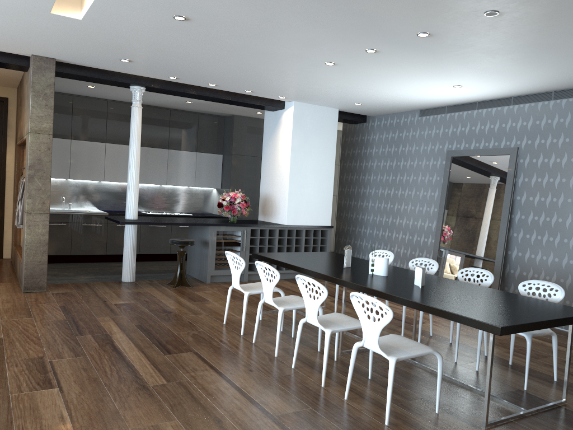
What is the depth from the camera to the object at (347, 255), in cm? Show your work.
Edge pixels: (348, 245), (347, 267)
Physical span across the line of sight ≈ 24.0 cm
Apparent span = √((348 − 347)² + (267 − 245)²) = 22 px
Focal length ≈ 500 px
Depth = focal length × physical span ÷ apparent span = 500 × 24.0 ÷ 22 = 545.5 cm
